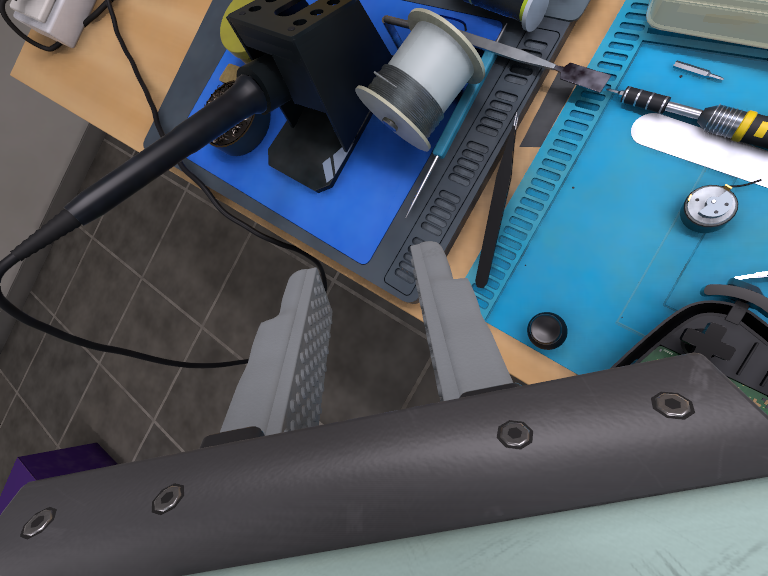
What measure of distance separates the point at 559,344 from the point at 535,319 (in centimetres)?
2.5

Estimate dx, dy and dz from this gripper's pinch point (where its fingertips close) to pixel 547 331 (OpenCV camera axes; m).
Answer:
(0.102, 0.029, 0.099)

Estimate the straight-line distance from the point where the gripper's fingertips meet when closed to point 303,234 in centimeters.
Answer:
20.3

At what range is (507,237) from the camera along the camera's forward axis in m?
0.285

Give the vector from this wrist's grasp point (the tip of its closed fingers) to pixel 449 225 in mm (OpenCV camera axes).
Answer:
(51, -40, 142)

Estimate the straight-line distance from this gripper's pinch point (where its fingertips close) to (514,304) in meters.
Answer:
0.156

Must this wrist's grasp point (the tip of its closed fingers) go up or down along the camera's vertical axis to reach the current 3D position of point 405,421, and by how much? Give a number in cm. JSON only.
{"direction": "down", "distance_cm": 2.3}

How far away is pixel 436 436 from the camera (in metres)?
0.060

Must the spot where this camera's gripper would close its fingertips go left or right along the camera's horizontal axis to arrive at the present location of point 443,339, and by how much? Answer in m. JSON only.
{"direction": "right", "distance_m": 0.019}

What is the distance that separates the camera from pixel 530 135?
0.292m

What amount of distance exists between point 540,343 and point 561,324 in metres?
0.021

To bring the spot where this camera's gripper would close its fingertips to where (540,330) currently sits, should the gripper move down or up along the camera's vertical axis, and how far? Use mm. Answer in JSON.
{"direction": "down", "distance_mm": 28}

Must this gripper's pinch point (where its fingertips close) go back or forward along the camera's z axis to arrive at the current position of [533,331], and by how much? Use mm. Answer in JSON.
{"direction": "forward", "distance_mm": 101}

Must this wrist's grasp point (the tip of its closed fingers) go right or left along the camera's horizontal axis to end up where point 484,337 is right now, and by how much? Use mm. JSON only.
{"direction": "right", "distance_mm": 28}

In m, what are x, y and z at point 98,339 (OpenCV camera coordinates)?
(-1.061, 0.191, 1.575)

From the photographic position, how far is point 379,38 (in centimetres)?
29.9

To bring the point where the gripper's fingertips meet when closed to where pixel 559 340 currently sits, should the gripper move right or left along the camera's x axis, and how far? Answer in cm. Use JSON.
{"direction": "right", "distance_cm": 11.3}

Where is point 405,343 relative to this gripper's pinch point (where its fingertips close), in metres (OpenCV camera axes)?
(0.061, 0.147, 0.945)

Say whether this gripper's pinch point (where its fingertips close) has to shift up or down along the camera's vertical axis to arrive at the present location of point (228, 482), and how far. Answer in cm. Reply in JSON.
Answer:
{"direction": "down", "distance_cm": 3.1}
